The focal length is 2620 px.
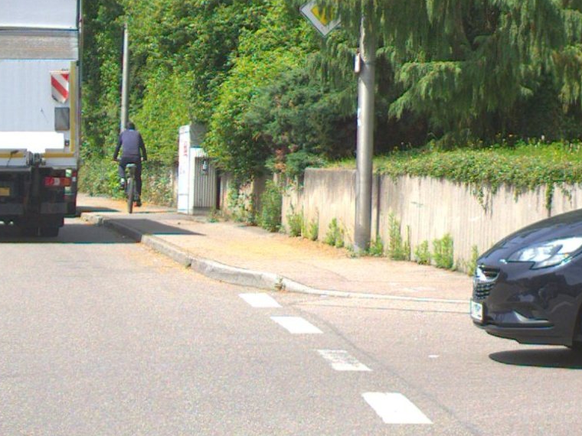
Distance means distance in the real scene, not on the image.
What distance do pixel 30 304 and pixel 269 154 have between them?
16250mm

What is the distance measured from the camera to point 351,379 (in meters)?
16.0

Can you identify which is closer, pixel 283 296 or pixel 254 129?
pixel 283 296

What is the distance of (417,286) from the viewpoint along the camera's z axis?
23.7m

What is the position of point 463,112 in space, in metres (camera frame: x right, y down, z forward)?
(1.94, -1.18, 29.51)

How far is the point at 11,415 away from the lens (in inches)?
537

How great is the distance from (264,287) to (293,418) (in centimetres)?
1108

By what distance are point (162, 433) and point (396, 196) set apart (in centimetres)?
1590

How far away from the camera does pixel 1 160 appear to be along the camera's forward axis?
1379 inches

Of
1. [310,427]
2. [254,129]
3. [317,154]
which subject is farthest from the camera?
[254,129]

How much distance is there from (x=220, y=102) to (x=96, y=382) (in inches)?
1183

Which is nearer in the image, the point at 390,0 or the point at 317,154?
the point at 390,0

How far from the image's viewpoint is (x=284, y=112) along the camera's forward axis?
36200mm

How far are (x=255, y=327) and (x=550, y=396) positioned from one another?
16.7 ft

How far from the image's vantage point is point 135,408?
14042 mm

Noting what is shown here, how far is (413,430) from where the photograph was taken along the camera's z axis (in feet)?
43.7

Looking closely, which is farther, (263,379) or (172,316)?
(172,316)

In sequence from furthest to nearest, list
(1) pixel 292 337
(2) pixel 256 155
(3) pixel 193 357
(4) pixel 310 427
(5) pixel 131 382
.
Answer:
1. (2) pixel 256 155
2. (1) pixel 292 337
3. (3) pixel 193 357
4. (5) pixel 131 382
5. (4) pixel 310 427

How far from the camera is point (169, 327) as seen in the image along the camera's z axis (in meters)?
19.8

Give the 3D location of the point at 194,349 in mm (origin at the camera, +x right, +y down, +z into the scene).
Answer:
(-665, 896, 17997)

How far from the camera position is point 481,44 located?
96.3 feet

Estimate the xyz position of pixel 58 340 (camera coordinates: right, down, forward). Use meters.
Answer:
(-1.66, 0.87, 18.71)

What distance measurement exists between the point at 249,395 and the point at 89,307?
7359 millimetres
